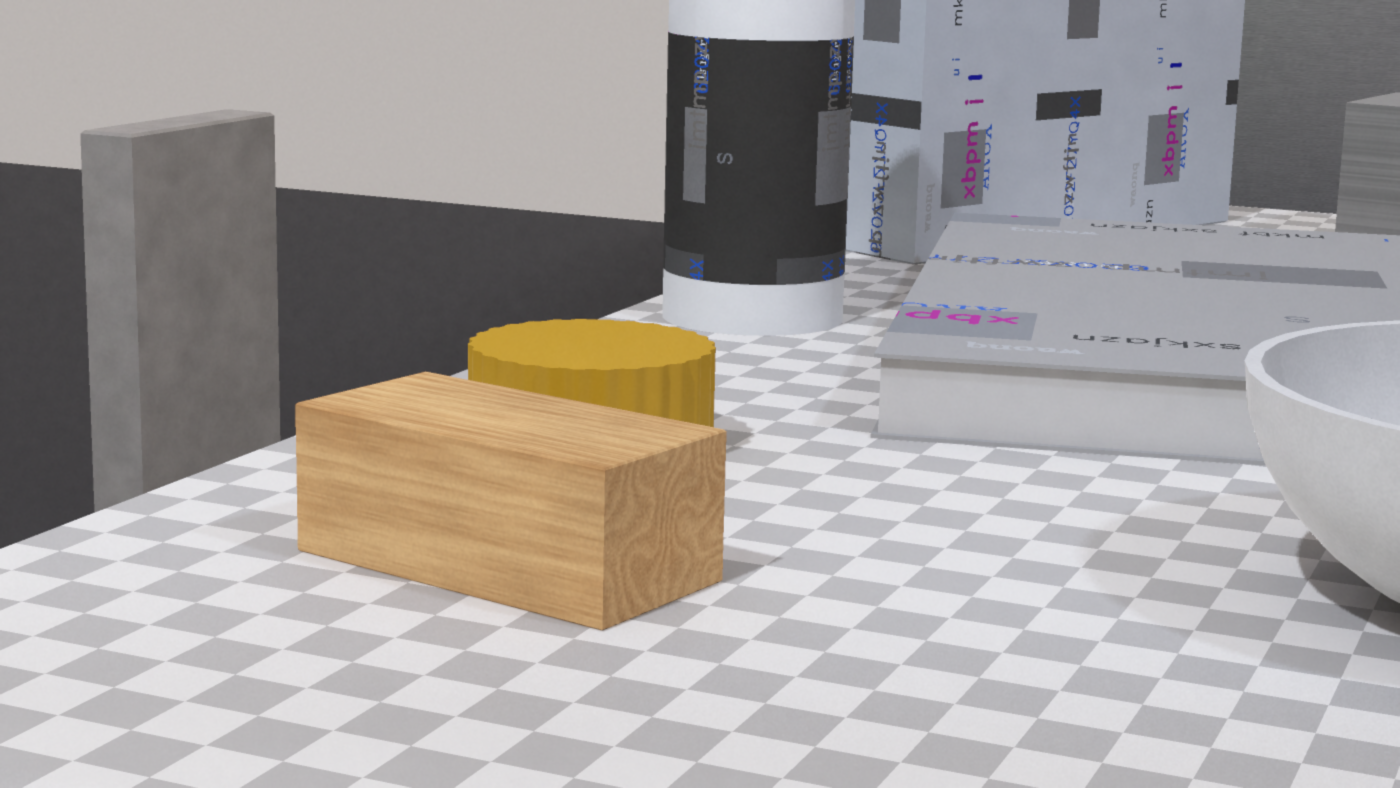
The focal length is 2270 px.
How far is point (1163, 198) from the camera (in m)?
0.872
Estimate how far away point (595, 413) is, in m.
0.435
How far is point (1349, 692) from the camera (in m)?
0.381
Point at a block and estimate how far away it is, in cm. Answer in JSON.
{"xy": [512, 496], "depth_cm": 40.9}
